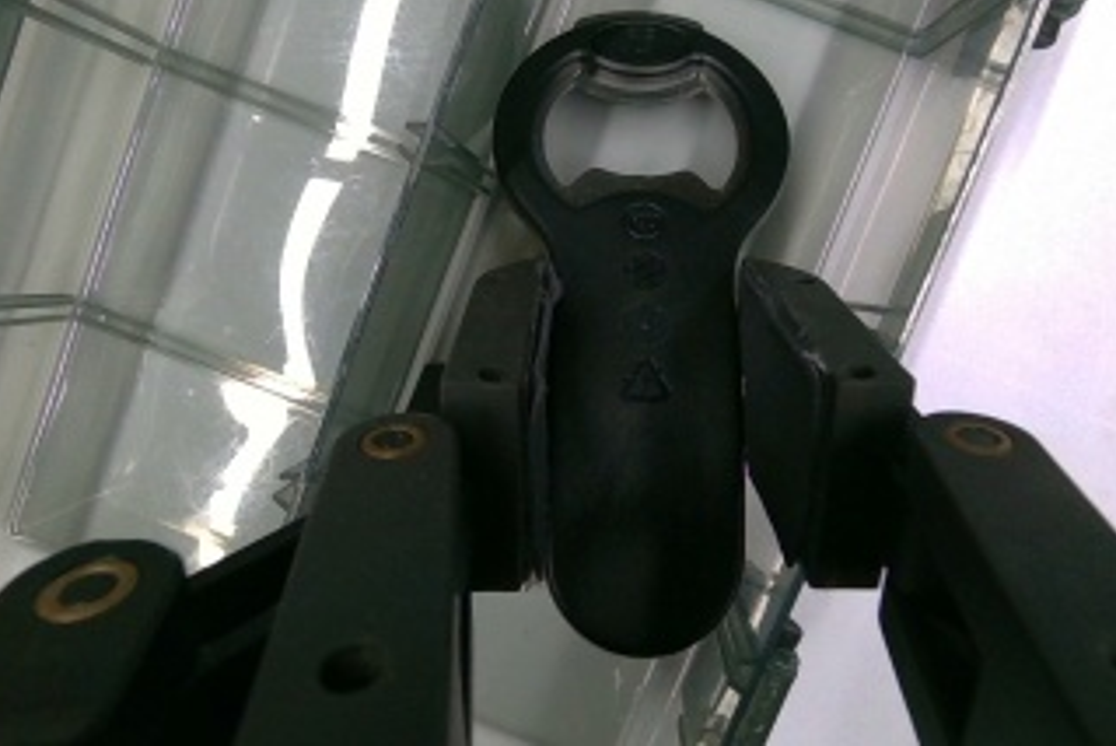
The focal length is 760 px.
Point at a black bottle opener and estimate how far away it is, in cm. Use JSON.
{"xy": [641, 551], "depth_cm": 9.3}
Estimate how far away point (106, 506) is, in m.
0.14
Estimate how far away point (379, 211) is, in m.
0.14
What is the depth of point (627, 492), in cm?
9.3
